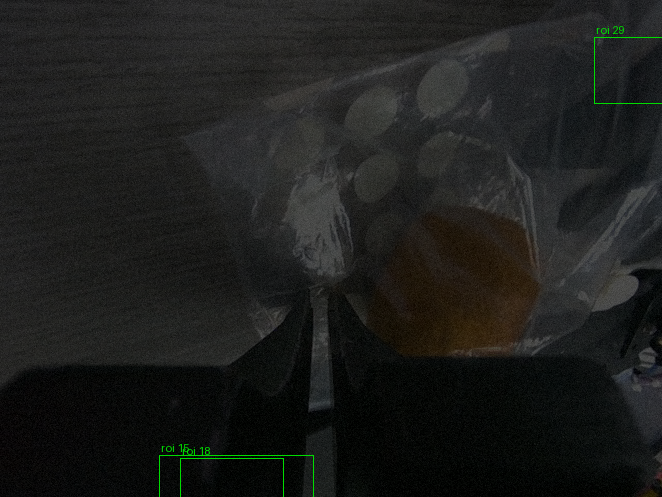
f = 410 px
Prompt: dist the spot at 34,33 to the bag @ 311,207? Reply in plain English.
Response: Best guess: 0.08 meters.

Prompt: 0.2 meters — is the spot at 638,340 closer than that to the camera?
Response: No

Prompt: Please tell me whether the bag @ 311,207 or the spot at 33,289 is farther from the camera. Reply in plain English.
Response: The bag @ 311,207 is the farther one.

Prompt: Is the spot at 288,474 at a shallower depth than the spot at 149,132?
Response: Yes

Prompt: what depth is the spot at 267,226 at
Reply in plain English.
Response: Somewhere near 0.13 meters.

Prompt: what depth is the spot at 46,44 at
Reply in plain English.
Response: I'd say 0.09 meters.

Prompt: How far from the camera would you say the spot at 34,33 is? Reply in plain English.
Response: Roughly 0.08 meters from the viewpoint.

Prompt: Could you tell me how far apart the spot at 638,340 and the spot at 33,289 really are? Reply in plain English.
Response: Roughly 0.43 meters in a straight line.

